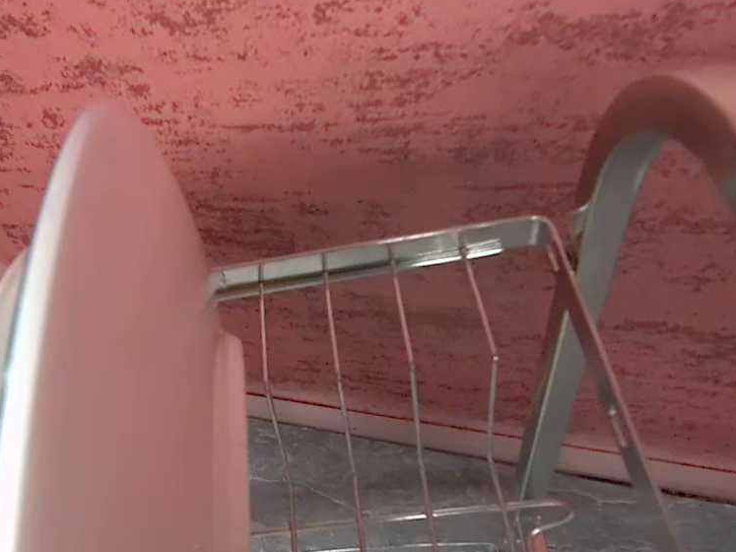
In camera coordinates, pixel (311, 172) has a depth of 41 cm.
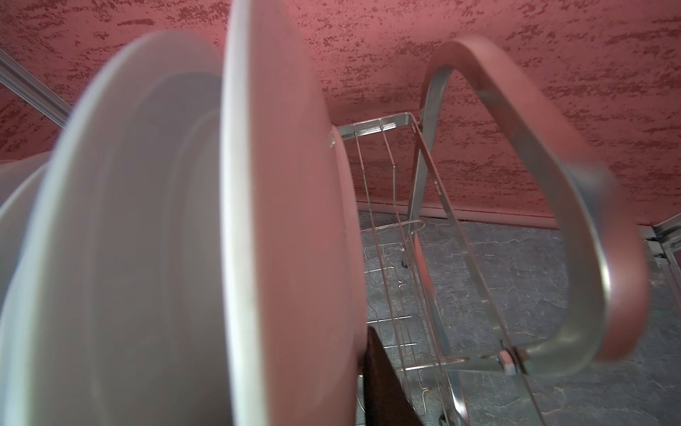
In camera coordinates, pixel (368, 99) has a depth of 35 cm.
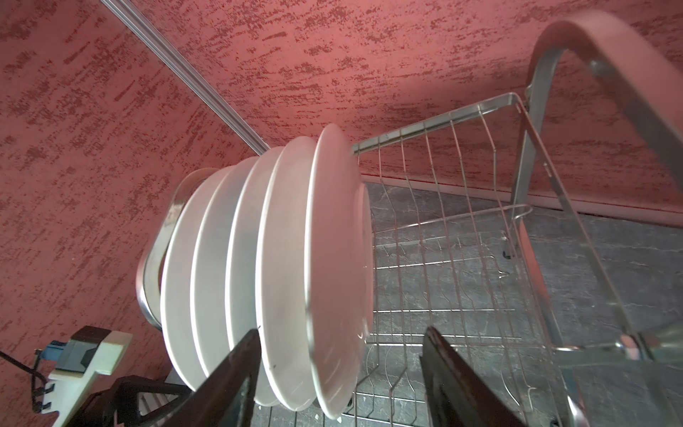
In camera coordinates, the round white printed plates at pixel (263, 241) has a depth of 11 cm.
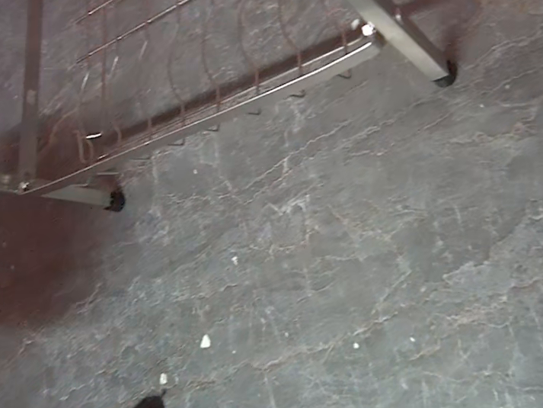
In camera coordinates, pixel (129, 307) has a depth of 46 cm.
